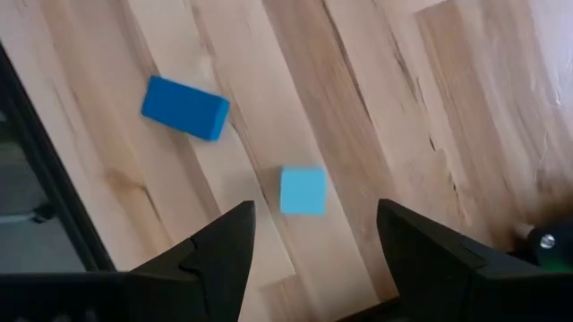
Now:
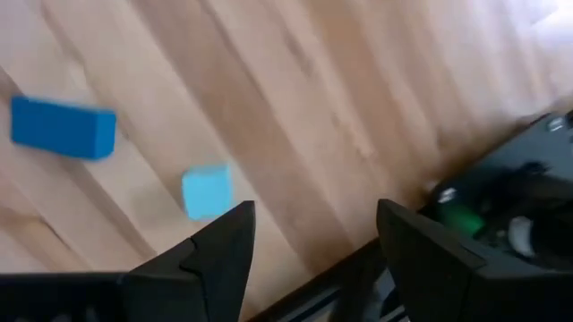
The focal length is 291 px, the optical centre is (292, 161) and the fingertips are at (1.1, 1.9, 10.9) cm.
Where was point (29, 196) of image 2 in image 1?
[140, 164]
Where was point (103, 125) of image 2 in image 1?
[218, 110]
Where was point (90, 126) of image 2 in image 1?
[208, 109]
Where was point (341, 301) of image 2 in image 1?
out of view
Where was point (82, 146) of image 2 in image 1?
[197, 126]
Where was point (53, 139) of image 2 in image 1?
[175, 116]
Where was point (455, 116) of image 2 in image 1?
[561, 159]
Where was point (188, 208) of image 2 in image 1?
[281, 202]
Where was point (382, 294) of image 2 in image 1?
out of view
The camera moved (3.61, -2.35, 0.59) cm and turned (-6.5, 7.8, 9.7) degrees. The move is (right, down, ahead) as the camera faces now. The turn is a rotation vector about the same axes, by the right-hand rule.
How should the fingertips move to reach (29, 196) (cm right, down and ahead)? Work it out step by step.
Match in image 1: (140, 164)
Lens distortion: small
With the camera's turn undone = (140, 164) rotated by (6.5, -7.8, -9.7) degrees = (86, 161)
Disparity in x = 86 − 29 = 57 px
Pixels from centre = 86 − 292 = -206 px
Depth = (focal length × move right − pixels from centre × move ahead) ÷ disparity = (291 × 3.61 − (-206) × 0.59) ÷ 57 = (1050.51 − (-121.54)) ÷ 57 = 1172.05 ÷ 57 = 20.6 cm
Right of the camera ≈ -18.9 cm
Down from the camera ≈ 2.5 cm
Offset = (right, down, depth) − fingertips = (-18.9, 2.5, 20.6) − (1.1, 1.9, 10.9) = (-20.0, 0.6, 9.7) cm
Would the fingertips close on that exact spot? no
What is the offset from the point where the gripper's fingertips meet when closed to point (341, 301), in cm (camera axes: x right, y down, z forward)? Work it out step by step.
Match in image 1: out of view, so can't triangulate
Depth by eye ≈ 23.3 cm
Right of the camera = (x − centre x) × depth ÷ focal length = (341 − 292) × 23.3 ÷ 291 = 3.9 cm
Down from the camera = (y − centre y) × depth ÷ focal length = (301 − 161) × 23.3 ÷ 291 = 11.2 cm
Offset = (right, down, depth) − fingertips = (3.9, 11.2, 23.3) − (1.1, 1.9, 10.9) = (2.8, 9.3, 12.4) cm
Would the fingertips close on that exact spot? no
